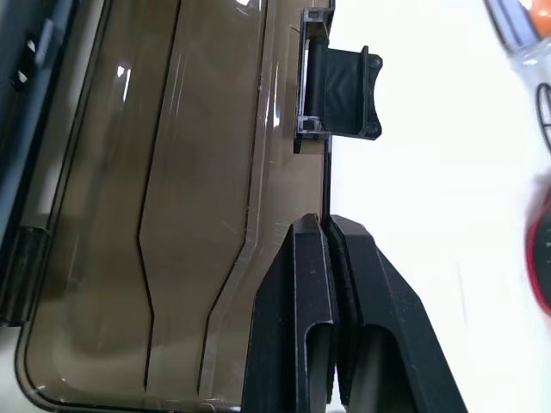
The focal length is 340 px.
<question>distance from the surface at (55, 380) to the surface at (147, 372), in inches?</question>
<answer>1.1 in.</answer>
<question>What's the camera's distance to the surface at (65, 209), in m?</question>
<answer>0.113 m.</answer>
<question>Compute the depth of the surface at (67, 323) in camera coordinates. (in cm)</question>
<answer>10.7 cm.</answer>
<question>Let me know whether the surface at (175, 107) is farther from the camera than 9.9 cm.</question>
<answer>Yes.</answer>
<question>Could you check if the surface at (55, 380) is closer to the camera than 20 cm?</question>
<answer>Yes.</answer>
